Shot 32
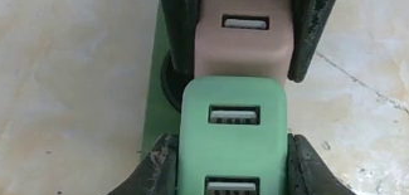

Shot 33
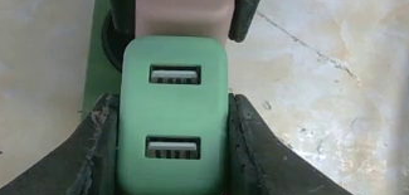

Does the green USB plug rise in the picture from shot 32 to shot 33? Yes.
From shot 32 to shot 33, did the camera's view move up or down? Down.
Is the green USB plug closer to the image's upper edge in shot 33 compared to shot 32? Yes.
